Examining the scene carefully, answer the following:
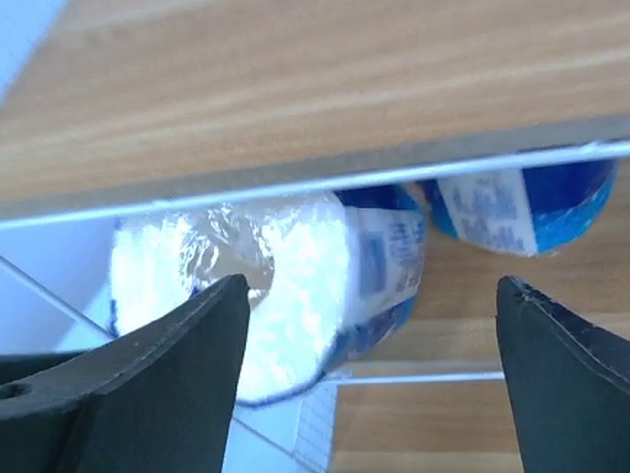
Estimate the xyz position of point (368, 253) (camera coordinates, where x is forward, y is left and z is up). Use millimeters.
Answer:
(206, -20, -6)

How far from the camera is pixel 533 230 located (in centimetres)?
24.3

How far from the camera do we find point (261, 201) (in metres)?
0.210

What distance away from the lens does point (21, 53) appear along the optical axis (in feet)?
2.190

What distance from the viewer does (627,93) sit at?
0.128m

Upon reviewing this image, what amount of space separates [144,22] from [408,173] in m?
0.147

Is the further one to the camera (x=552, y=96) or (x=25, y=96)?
(x=25, y=96)

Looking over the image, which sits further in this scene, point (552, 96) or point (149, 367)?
point (552, 96)

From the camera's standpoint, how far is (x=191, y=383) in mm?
108

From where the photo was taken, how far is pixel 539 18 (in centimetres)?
15.4

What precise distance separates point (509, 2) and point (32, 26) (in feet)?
2.142

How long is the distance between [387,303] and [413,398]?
323 mm

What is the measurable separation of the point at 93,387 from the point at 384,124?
100 mm

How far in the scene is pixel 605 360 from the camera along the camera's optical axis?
85 mm

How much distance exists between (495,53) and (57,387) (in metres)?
0.132

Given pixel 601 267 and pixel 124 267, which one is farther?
pixel 601 267

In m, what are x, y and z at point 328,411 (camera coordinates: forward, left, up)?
(0.553, -0.013, -0.168)

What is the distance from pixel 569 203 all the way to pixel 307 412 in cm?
38.3

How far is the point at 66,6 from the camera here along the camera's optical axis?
0.277 m

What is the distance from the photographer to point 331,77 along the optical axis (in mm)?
172

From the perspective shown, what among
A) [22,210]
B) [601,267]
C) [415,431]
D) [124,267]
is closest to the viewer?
[22,210]

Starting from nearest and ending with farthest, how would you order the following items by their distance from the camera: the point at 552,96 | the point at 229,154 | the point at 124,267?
the point at 552,96, the point at 229,154, the point at 124,267

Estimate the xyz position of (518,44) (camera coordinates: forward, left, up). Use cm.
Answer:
(15.1, -5.6, 5.3)
